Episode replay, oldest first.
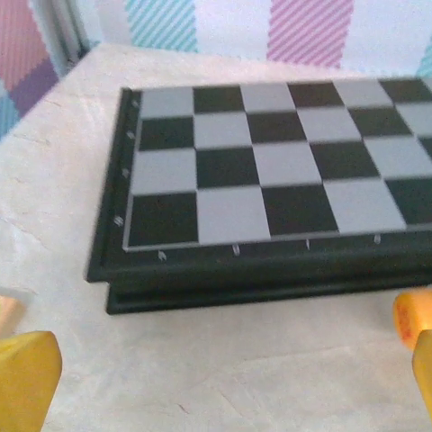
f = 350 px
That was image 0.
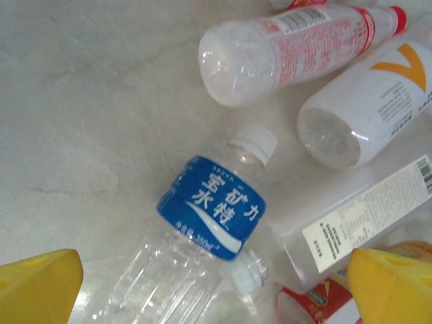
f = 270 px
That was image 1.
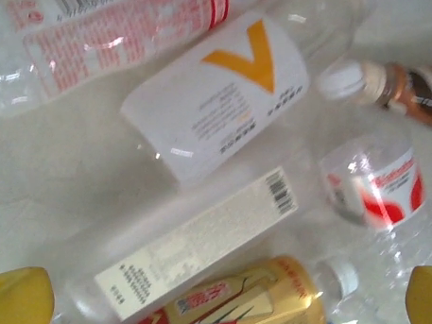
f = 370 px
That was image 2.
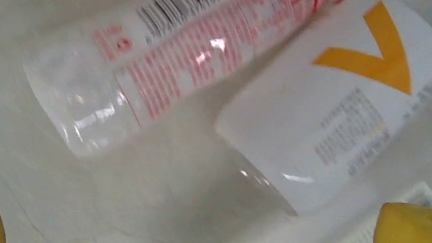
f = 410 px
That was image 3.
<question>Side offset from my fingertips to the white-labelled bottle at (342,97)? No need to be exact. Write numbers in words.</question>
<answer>right sixty-six millimetres</answer>
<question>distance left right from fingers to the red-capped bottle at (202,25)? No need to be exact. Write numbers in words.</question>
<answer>right six millimetres</answer>
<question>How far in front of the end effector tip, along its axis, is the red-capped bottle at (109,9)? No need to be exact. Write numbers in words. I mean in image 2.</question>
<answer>one hundred twenty-seven millimetres</answer>
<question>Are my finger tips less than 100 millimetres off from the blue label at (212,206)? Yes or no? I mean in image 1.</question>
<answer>yes</answer>
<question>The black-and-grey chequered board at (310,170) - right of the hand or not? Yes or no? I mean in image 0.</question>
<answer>yes</answer>
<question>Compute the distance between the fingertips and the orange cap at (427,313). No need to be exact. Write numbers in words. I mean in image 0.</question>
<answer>one hundred sixteen millimetres</answer>
